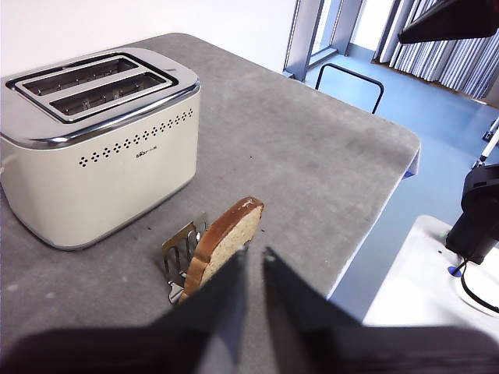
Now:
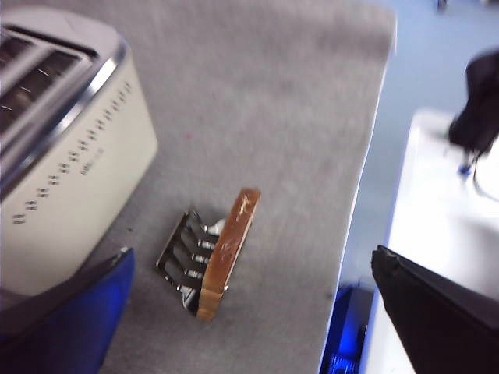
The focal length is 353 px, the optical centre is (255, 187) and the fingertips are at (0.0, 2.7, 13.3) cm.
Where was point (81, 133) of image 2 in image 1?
[147, 124]
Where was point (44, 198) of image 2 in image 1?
[104, 156]
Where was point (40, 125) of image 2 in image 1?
[121, 110]
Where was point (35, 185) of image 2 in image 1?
[104, 143]
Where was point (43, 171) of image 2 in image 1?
[112, 135]
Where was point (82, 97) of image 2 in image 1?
[157, 101]
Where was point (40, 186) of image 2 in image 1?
[106, 146]
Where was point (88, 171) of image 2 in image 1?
[141, 157]
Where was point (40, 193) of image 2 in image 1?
[104, 151]
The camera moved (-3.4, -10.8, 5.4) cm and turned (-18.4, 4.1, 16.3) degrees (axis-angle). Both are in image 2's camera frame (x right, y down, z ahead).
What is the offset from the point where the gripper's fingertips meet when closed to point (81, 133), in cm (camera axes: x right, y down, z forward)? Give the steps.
In image 1: (147, 124)
Lens distortion: small
Corrected for the turn = (147, 124) rotated by (18.4, -4.1, -16.3) degrees = (73, 37)
Disparity in y = 37 - 133 = -96 px
Pixels from centre = 37 - 187 = -150 px
Depth = (focal length * move down - pixels from centre * move ahead) / disparity = (353 * (-10.8) - (-150) * 5.4) / (-96) = (-3812.4 - (-810)) / (-96) = -3002.4 / (-96) = 31.3 cm
Right of the camera ≈ -15.2 cm
Down from the camera ≈ -4.7 cm
Offset = (right, down, depth) - fingertips = (-15.2, -4.7, 31.3) - (0.0, 2.7, 13.3) = (-15.2, -7.4, 18.0) cm
Would the fingertips close on that exact spot? no
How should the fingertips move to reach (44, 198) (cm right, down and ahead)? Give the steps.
In image 1: (104, 156)
Lens distortion: small
Corrected for the turn = (104, 156) rotated by (18.4, -4.1, -16.3) degrees = (42, 87)
Disparity in y = 87 - 198 = -111 px
Pixels from centre = 87 - 187 = -100 px
Depth = (focal length * move down - pixels from centre * move ahead) / disparity = (353 * (-10.8) - (-100) * 5.4) / (-111) = (-3812.4 - (-540)) / (-111) = -3272.4 / (-111) = 29.5 cm
Right of the camera = (x - centre x) * depth / focal length = (44 - 255) * 29.5 / 353 = -17.6 cm
Down from the camera = (y - centre y) * depth / focal length = (198 - 187) * 29.5 / 353 = 0.9 cm
Offset = (right, down, depth) - fingertips = (-17.6, 0.9, 29.5) - (0.0, 2.7, 13.3) = (-17.6, -1.8, 16.2) cm
Would the fingertips close on that exact spot? no
